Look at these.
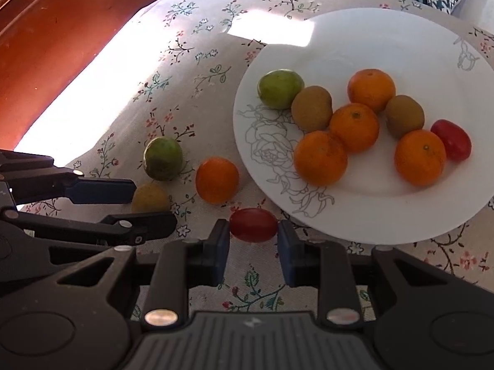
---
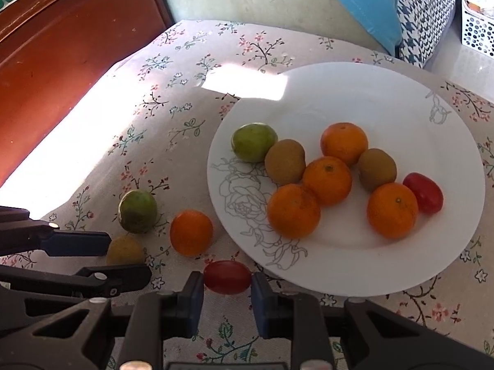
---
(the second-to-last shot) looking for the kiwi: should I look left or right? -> right
